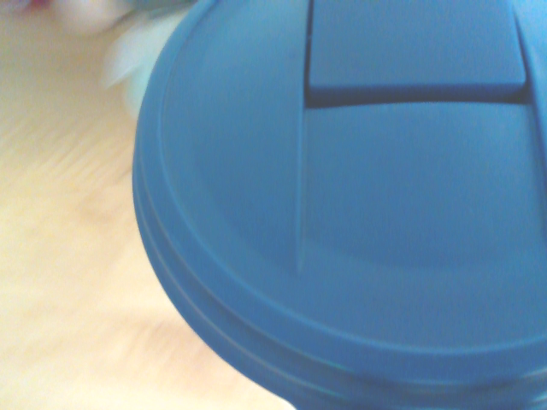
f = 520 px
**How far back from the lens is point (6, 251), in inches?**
approximately 16.2 inches

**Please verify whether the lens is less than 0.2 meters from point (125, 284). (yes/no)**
no

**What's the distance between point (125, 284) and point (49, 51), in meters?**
approximately 0.242 meters

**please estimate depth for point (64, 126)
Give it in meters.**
approximately 0.454 meters

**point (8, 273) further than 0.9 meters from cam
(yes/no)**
no

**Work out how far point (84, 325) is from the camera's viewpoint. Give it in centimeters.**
approximately 38.3 centimeters

